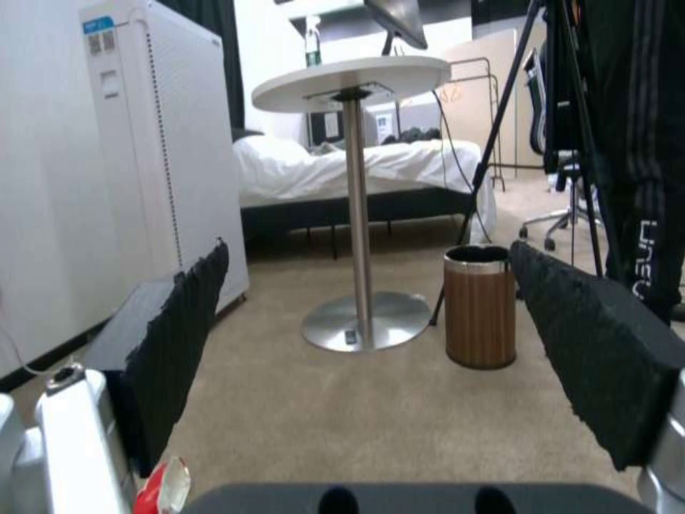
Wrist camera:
- teleop here, will the brown wood-look bin fit between the pads at 4.5 inches open? Return a boolean.
- false
